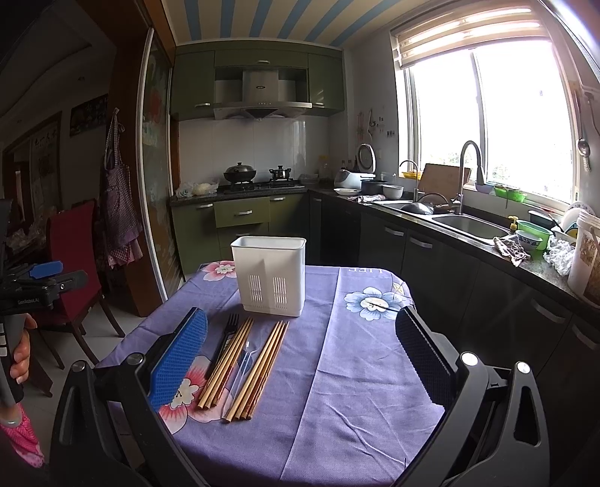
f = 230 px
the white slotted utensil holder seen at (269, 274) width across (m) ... 0.14
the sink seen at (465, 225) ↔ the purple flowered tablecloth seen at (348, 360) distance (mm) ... 1100
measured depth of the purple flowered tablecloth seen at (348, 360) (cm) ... 36
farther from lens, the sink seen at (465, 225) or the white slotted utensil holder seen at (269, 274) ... sink
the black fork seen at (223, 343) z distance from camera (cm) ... 40
